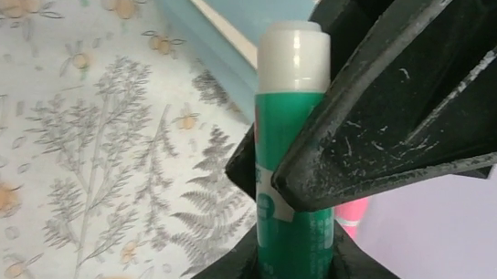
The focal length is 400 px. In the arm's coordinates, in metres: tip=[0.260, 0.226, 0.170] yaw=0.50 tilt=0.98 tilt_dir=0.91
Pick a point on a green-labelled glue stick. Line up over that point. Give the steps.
Green-labelled glue stick: at (293, 49)
Where the gripper would land: (73, 123)
Error right in the image ≈ -0.022 m (as if seen from straight overhead; perspective puts the point's pixel right of the landing spot)
Error up in the image ≈ 0.071 m
Image right, in the arm's axes = (cos(yaw), sin(yaw)) = (cos(0.50), sin(0.50)) = (0.878, 0.479)
Image up, in the arm's axes = (-sin(yaw), cos(yaw)) = (-0.479, 0.878)
Move = error right × image right + error up × image up = -0.022 × (0.878, 0.479) + 0.071 × (-0.479, 0.878) = (-0.053, 0.052) m
New position = tip + move = (0.260, 0.226) + (-0.053, 0.052) = (0.207, 0.278) m
Length of the move = √((-0.053)² + 0.052²) = 0.074 m
Lined up to begin with (within 0.02 m)? 0.074 ≥ 0.02, so no
